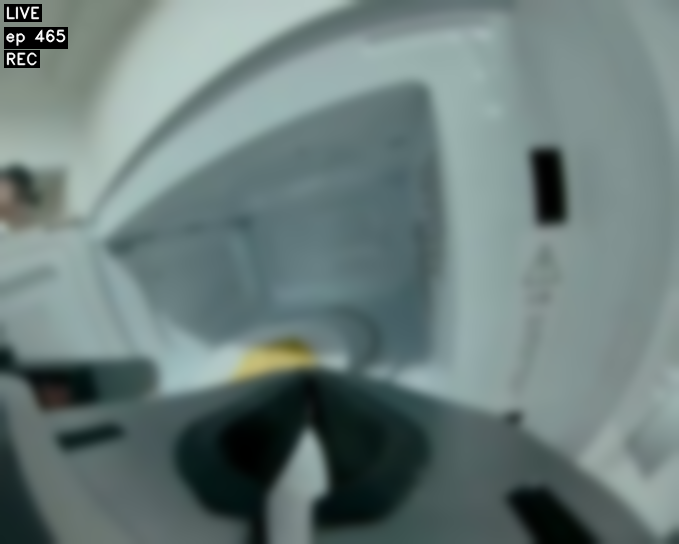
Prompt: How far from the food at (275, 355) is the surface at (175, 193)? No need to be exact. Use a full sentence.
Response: The distance from the surface at (175, 193) to the food at (275, 355) is 17 cm.

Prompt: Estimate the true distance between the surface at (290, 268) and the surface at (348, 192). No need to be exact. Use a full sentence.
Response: The straight-line distance between the surface at (290, 268) and the surface at (348, 192) is 18 cm.

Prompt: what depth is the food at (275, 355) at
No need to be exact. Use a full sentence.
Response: The distance between the lens and the food at (275, 355) is 20 cm.

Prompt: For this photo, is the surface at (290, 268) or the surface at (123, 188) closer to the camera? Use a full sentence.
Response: In this photo, of the surface at (290, 268) and the surface at (123, 188), the one closer to the camera is the surface at (123, 188).

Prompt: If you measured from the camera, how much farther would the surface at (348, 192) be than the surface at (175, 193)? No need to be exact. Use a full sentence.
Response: From the camera, the surface at (348, 192) is more distant than the surface at (175, 193) by 21 cm.

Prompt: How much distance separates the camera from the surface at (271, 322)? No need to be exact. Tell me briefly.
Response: The depth of the surface at (271, 322) is 32 cm.

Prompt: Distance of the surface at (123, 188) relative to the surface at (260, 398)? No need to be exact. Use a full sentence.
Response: Measured point to point, the surface at (260, 398) and the surface at (123, 188) are 16 cm apart.

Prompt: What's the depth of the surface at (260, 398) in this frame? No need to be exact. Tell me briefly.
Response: The surface at (260, 398) is at a depth of 7 cm.

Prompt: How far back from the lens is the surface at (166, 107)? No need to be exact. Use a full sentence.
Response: From the viewpoint of this photo, the surface at (166, 107) is 6 cm away.

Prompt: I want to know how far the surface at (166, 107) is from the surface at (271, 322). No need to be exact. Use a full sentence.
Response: Measured point to point, the surface at (166, 107) and the surface at (271, 322) are 30 cm apart.

